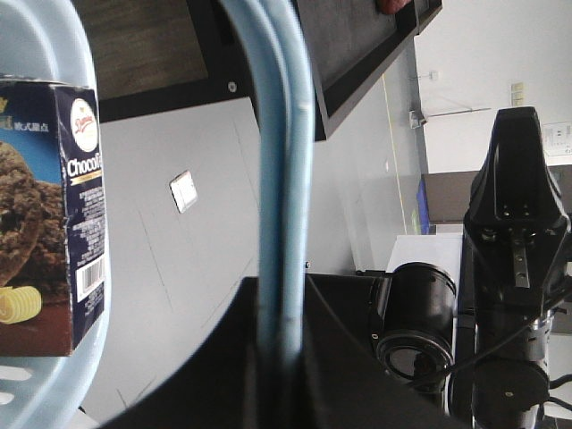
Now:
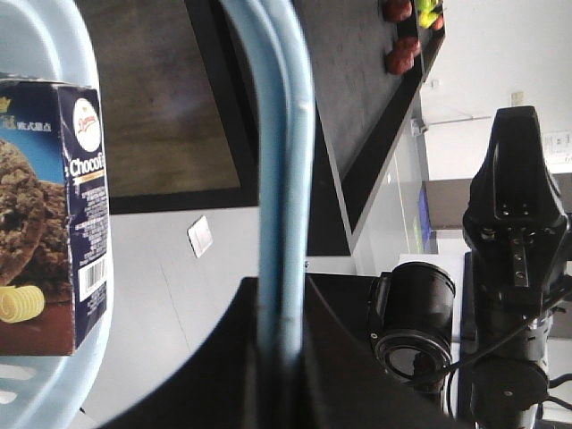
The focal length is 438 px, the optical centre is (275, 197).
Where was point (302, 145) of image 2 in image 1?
moved
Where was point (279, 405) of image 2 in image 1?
on the gripper
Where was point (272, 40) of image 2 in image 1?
moved
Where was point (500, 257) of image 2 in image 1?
moved
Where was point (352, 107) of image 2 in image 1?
[338, 23]
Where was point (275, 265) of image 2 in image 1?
moved
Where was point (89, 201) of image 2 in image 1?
moved
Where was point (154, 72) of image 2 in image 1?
out of view
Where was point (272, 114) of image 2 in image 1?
moved
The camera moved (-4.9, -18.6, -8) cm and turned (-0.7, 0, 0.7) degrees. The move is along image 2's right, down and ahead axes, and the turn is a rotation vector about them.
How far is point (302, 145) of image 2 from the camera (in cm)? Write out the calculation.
In image 1: it moved, so can't triangulate
Depth ≈ 8.4 cm
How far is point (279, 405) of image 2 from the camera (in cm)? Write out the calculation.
In image 1: it moves with the camera, so can't triangulate
Depth ≈ 8.2 cm
